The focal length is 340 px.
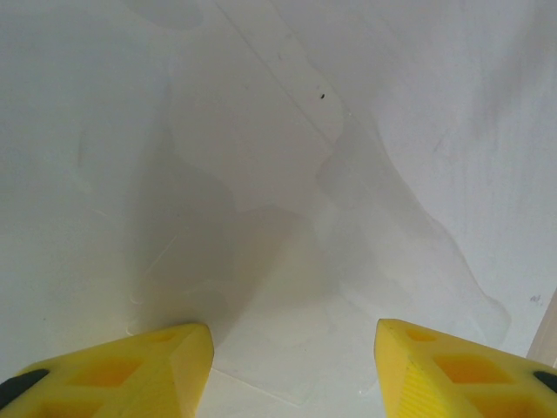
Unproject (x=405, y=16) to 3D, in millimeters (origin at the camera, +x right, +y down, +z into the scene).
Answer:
(32, -50, 87)

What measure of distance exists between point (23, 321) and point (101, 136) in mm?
43

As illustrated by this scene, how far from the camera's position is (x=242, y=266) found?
89mm

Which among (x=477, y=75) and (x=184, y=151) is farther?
(x=477, y=75)

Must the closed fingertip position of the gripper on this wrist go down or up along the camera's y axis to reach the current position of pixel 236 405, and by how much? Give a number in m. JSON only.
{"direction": "down", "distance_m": 0.024}

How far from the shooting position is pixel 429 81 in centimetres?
9.6

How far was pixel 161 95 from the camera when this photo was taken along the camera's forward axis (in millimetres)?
70

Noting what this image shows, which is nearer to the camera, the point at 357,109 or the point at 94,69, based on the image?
the point at 94,69

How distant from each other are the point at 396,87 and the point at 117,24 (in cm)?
6.8

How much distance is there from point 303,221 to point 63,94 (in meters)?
0.06

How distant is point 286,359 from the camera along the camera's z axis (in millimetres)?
104

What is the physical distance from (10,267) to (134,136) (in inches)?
1.41

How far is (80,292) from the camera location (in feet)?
0.24

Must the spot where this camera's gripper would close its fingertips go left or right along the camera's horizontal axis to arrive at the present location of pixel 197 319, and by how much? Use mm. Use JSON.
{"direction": "left", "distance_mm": 23}

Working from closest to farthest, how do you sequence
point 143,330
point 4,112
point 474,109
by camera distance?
point 4,112
point 143,330
point 474,109

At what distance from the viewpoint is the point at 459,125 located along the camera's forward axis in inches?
4.17

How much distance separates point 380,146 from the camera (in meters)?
0.10

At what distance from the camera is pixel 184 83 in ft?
0.23

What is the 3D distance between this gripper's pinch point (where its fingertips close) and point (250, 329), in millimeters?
11

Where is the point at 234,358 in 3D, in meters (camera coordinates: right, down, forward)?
(-0.014, 0.042, 0.096)

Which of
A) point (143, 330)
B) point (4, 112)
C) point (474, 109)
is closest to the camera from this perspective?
point (4, 112)

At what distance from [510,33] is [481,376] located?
0.10 meters

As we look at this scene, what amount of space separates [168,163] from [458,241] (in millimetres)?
102

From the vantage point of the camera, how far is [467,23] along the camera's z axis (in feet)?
0.31

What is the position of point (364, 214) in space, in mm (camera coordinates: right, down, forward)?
(24, 2, 100)

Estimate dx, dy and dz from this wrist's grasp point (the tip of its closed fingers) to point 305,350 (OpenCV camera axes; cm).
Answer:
(0.6, 0.9, 1.3)

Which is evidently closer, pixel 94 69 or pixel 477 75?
pixel 94 69
